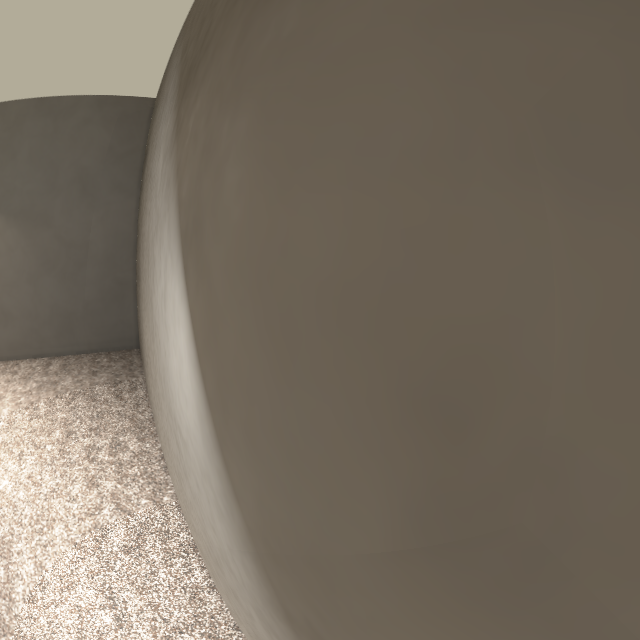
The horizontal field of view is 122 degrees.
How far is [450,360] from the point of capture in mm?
64

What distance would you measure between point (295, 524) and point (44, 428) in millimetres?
2237

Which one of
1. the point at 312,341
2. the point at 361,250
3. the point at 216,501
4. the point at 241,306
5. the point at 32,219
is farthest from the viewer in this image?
the point at 32,219

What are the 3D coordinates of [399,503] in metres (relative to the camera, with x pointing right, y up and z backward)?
(0.024, -0.056, -0.078)

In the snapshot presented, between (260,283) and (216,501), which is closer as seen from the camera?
(260,283)

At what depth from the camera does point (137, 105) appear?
1.797 m

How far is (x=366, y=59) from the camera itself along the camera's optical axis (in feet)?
0.236

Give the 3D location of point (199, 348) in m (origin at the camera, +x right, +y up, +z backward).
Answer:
(-0.111, -0.026, -0.261)

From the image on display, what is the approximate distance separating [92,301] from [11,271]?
0.894 meters

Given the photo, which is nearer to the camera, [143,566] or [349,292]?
[349,292]

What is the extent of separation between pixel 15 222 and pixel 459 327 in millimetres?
3103

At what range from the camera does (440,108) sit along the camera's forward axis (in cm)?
5.7

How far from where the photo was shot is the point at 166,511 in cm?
112.5

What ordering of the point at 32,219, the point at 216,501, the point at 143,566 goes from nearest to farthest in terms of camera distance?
the point at 216,501 → the point at 143,566 → the point at 32,219

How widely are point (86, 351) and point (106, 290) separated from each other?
649 millimetres

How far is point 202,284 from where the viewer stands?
0.772ft

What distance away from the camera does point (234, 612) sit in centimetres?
58.4

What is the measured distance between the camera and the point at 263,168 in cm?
13.3

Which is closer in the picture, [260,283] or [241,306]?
[260,283]

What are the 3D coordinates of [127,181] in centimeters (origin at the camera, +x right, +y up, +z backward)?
(-167.2, 120.3, -203.6)

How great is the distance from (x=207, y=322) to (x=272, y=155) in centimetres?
14.7

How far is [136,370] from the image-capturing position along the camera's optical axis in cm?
224.3

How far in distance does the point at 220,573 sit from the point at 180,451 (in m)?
0.339
